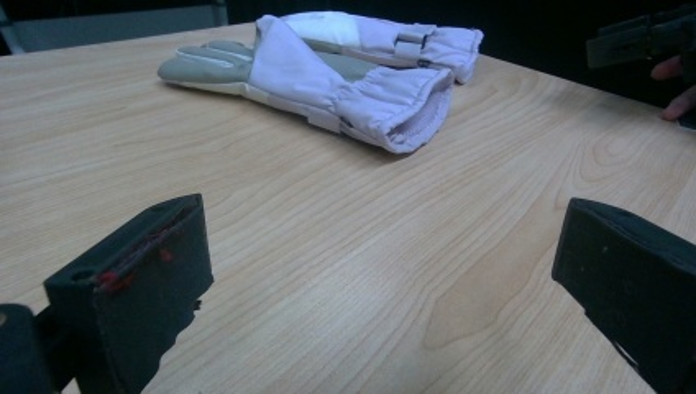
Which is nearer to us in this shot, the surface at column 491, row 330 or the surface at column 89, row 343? That would be the surface at column 89, row 343.
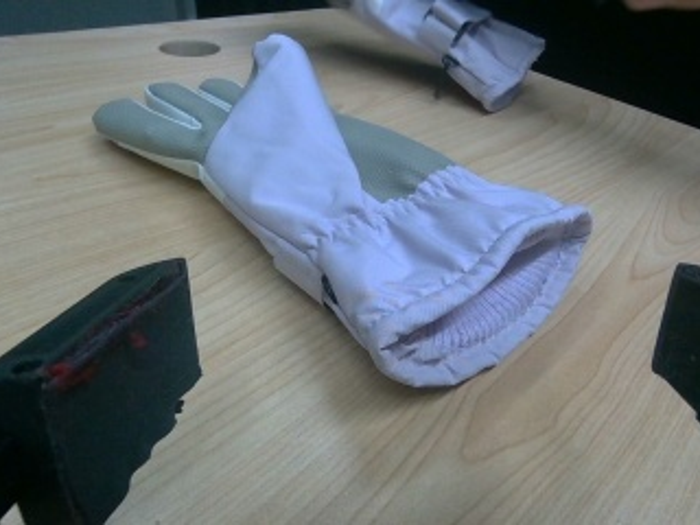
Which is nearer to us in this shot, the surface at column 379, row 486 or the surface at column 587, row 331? That would be the surface at column 379, row 486.
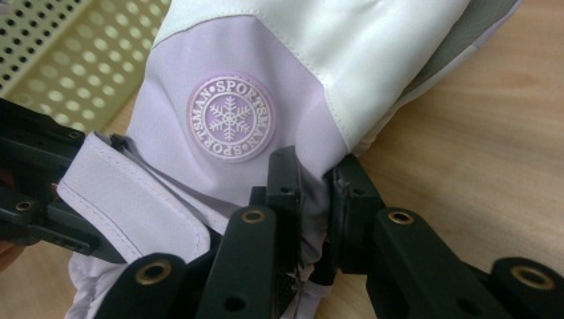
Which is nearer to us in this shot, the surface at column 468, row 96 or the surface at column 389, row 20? That would be the surface at column 389, row 20.
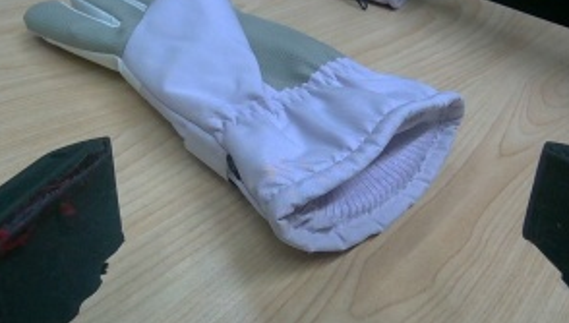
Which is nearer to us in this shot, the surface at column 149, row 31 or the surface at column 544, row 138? That would be the surface at column 149, row 31.
